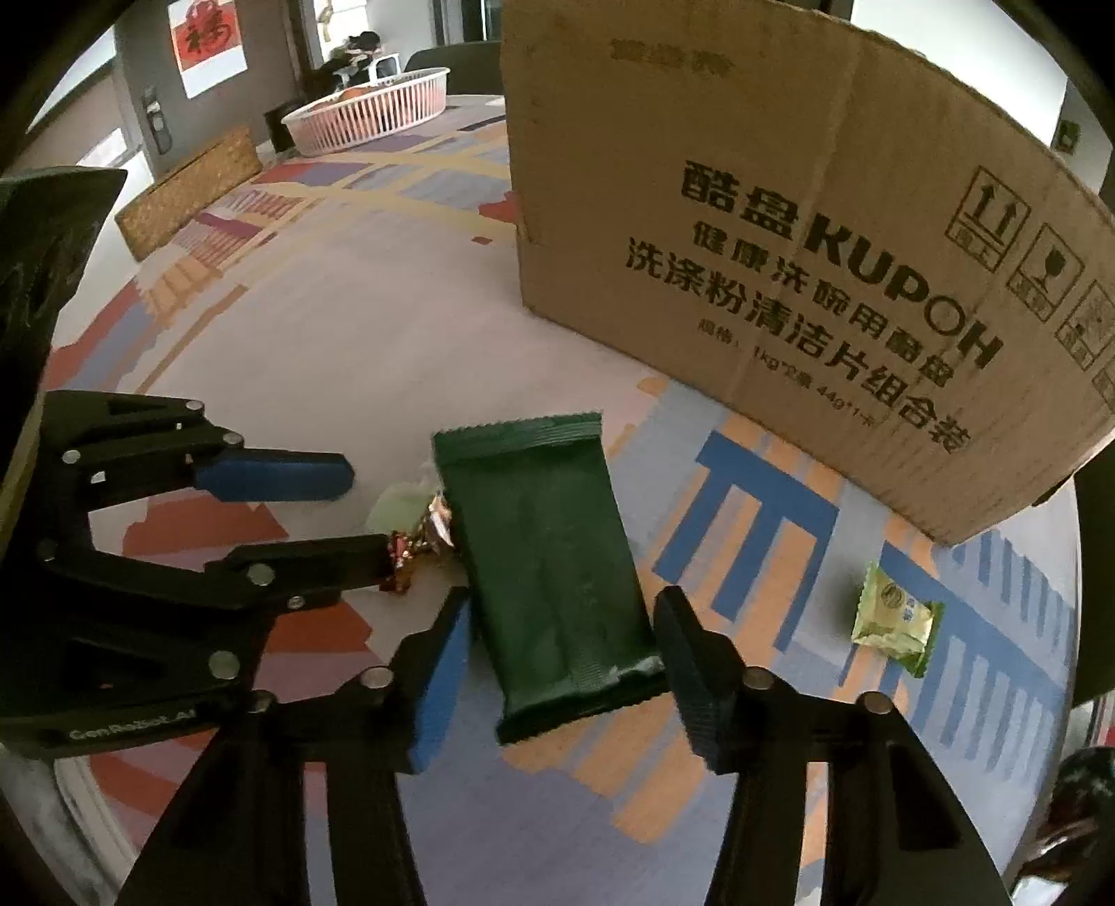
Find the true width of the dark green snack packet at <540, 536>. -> approximately 1.8 inches
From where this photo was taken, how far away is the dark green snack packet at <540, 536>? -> approximately 4.6 inches
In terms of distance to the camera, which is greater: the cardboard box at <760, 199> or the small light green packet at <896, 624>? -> the small light green packet
